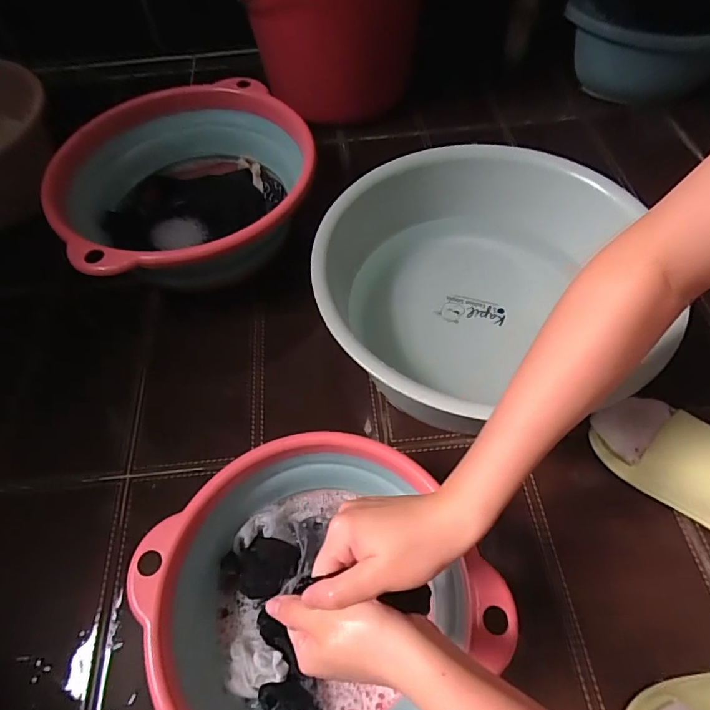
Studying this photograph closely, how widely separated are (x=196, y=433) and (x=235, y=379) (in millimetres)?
124

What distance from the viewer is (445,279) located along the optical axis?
0.633m

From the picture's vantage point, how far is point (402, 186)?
608mm

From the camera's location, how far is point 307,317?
721mm

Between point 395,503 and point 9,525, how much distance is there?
1.596 feet

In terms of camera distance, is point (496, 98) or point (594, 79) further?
point (496, 98)

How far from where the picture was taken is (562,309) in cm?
32.7

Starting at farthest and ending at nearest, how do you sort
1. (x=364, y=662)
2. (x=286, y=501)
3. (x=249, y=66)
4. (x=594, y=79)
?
(x=249, y=66) > (x=594, y=79) > (x=286, y=501) > (x=364, y=662)

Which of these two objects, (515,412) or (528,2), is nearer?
(515,412)

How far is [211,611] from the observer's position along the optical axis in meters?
0.431

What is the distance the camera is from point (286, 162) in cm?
72.6

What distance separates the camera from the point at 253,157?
76.1 cm

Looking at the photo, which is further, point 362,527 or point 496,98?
point 496,98

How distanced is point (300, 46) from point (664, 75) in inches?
26.67

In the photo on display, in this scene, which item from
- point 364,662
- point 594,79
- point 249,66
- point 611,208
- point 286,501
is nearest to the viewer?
point 364,662

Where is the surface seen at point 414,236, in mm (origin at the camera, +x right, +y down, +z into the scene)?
(84, -167, 651)

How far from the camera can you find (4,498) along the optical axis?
53.1cm

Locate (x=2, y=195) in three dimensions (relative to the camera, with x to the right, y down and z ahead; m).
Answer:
(-0.530, -0.240, 0.693)

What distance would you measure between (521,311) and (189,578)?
49.0 centimetres

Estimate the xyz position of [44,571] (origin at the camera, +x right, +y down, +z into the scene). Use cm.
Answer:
(-35.8, 25.0, 53.1)

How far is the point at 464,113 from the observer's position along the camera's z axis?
3.893 ft

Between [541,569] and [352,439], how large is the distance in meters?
0.248

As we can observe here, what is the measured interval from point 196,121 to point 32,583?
0.678 meters
